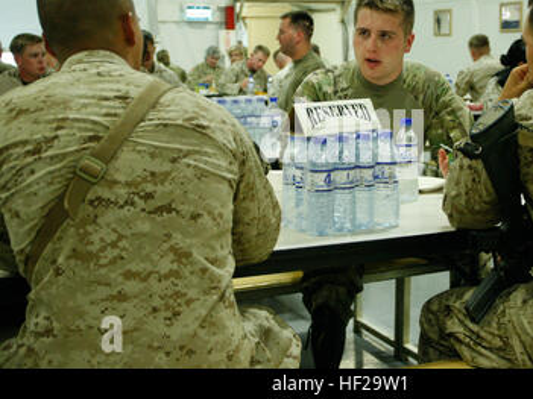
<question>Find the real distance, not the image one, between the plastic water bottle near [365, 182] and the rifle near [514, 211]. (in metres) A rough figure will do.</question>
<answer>Roughly 0.4 meters.</answer>
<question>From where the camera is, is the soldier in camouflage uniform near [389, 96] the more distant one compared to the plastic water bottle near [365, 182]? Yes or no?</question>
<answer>Yes.</answer>
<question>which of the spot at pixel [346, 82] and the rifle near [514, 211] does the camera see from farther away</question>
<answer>The spot at pixel [346, 82].</answer>
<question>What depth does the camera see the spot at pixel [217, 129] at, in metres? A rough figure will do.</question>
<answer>Roughly 1.8 meters.</answer>
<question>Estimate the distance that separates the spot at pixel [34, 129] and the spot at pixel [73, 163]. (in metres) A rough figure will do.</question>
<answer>Roughly 0.1 meters.</answer>
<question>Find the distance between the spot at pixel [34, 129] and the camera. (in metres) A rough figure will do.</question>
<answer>Roughly 1.8 meters.</answer>
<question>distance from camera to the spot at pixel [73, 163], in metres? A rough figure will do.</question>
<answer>Roughly 1.7 meters.</answer>
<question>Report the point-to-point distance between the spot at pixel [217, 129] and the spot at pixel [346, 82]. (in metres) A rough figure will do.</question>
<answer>Roughly 1.4 meters.</answer>
